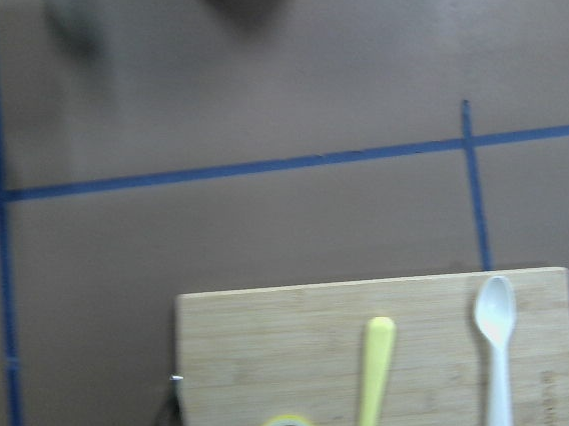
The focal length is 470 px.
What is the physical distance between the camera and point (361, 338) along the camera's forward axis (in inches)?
14.91

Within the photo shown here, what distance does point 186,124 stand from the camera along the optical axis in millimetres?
403

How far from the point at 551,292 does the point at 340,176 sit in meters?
0.207

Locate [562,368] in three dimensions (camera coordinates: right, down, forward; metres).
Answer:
(0.236, 0.132, 0.386)

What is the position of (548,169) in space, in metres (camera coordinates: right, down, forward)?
(0.239, -0.040, 0.417)

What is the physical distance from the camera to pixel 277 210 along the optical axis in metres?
0.400

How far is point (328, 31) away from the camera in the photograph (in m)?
0.418

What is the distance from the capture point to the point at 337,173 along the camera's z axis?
0.406 m

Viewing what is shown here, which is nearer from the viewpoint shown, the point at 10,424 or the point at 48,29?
the point at 10,424

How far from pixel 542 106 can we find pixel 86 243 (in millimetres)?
419

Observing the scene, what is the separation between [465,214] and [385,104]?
121 millimetres

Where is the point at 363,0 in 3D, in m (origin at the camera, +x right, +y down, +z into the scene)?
(0.071, -0.192, 0.422)

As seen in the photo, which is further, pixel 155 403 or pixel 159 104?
pixel 159 104

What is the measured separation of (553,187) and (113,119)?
1.286ft

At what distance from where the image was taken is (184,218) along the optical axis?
395 mm

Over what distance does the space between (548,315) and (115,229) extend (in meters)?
0.373

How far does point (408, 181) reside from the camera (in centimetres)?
40.9

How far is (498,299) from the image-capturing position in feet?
1.262

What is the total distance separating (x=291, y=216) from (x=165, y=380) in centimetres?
17.0

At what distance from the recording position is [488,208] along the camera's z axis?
41.0 cm

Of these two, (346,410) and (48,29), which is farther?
(48,29)
